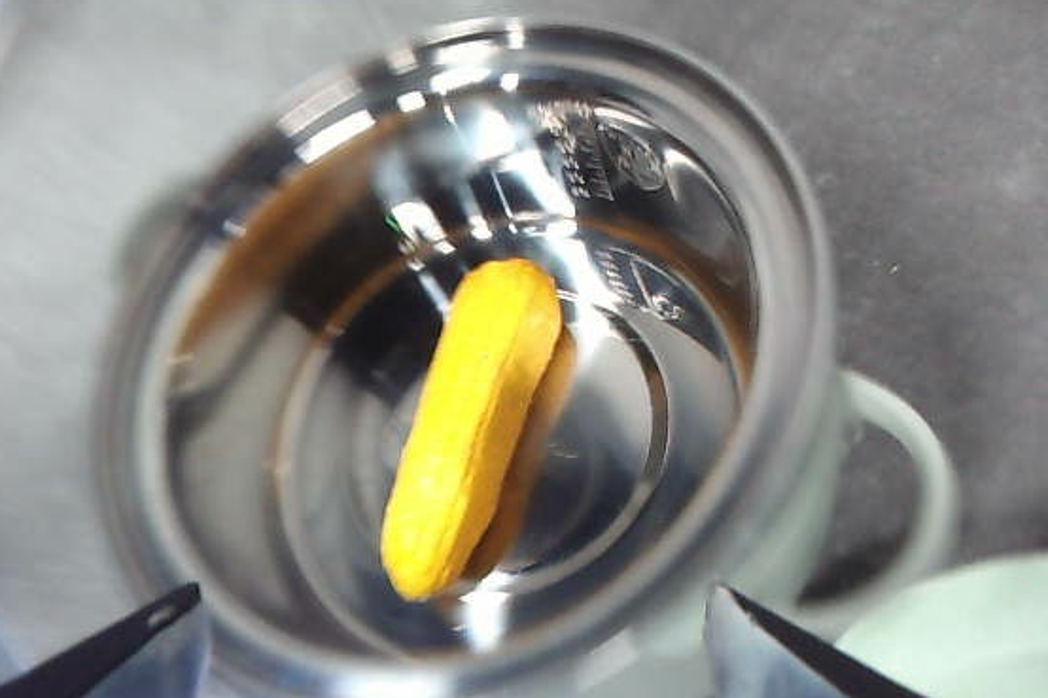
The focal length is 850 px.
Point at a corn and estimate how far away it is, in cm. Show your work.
Location: (504, 324)
Opposite edges: (407, 598), (526, 261)
Size in pixels = √((526 − 407)² + (598 − 261)²) = 357 px
Real size ≈ 12.8 cm
Depth = focal length × real size / size in pixels = 850 × 12.8 / 357 = 30.5 cm
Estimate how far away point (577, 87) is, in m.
0.262
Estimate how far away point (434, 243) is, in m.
0.333
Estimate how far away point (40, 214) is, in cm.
55.4
